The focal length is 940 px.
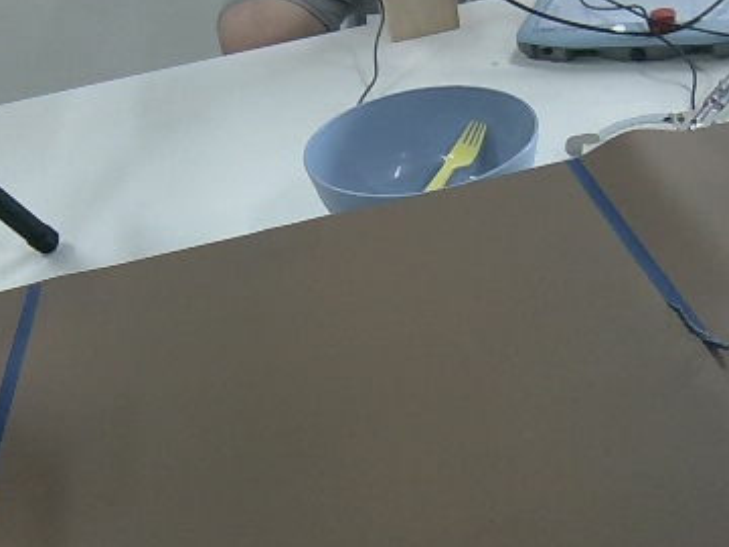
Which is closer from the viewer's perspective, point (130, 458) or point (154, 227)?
point (130, 458)

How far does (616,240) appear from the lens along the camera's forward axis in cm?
59.9

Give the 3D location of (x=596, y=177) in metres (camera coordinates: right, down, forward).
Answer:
(0.165, -0.069, 0.665)

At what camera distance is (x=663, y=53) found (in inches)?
40.84

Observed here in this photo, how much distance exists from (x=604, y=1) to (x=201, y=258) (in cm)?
69.5

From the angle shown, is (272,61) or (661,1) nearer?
(661,1)

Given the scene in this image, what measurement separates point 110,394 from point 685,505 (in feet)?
1.10

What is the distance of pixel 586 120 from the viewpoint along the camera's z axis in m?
0.96

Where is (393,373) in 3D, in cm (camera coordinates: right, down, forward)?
(1.7, 5.7, 53.3)

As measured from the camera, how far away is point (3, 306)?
2.215 ft

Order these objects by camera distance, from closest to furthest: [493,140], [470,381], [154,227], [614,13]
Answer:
1. [470,381]
2. [493,140]
3. [154,227]
4. [614,13]

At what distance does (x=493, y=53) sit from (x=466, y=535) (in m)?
0.83

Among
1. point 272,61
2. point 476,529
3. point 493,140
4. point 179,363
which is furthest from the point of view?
point 272,61

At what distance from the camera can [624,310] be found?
0.54m

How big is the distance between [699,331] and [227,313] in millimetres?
293

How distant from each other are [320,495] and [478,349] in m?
0.13

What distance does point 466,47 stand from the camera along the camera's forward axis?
1189mm

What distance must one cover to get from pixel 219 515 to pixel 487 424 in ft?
0.47

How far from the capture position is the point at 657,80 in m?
1.01

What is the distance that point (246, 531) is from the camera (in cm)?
45.8

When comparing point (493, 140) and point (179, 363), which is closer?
point (179, 363)

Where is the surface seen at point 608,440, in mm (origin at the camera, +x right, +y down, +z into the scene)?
(121, 83, 458)

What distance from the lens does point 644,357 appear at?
1.649ft
